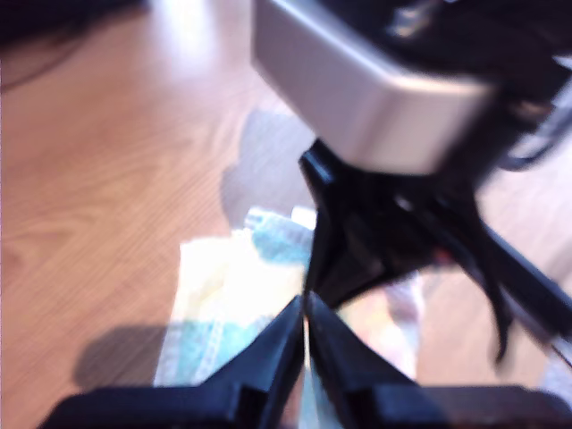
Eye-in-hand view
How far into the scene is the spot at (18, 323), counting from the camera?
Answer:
8.7in
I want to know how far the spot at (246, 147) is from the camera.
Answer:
12.5in
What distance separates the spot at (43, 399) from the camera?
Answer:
8.0in
